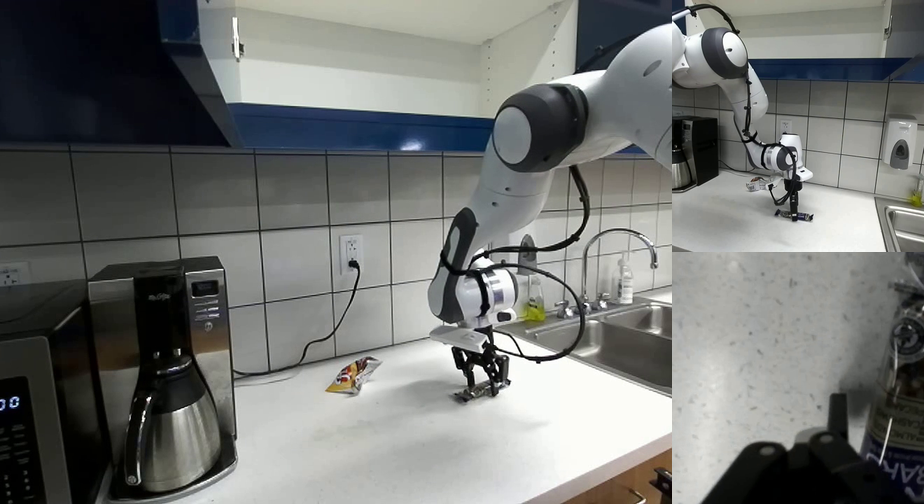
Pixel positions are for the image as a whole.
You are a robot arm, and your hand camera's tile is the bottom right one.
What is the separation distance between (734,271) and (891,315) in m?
0.064

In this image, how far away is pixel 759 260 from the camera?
14.8 centimetres

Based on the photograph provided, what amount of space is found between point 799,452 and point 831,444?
11mm

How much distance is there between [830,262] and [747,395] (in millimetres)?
71

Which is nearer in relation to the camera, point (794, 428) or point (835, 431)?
point (835, 431)

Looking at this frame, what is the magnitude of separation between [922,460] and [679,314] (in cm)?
11.8

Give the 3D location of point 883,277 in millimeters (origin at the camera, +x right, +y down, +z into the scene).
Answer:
(33, -39, 142)

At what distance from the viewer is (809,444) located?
0.402 feet

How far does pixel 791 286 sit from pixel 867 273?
1.19 inches

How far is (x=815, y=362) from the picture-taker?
0.163 metres

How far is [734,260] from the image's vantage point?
0.490 feet

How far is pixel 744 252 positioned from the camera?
0.147 meters

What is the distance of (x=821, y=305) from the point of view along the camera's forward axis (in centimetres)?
15.1

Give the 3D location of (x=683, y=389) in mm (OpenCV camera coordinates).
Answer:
(-52, 5, 181)

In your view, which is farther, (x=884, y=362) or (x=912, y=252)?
(x=884, y=362)

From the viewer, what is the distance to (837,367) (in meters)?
0.163

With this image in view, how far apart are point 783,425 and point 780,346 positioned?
0.132 ft

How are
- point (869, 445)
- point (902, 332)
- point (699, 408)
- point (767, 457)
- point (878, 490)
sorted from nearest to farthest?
point (878, 490) < point (767, 457) < point (902, 332) < point (869, 445) < point (699, 408)

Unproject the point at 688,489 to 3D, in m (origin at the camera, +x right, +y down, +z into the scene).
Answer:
(-0.057, 0.059, 0.209)

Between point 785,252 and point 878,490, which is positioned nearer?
point 878,490

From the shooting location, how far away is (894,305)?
0.480 feet

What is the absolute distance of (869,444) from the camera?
16.2cm

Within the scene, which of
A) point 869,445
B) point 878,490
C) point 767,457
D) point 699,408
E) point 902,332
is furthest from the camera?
point 699,408
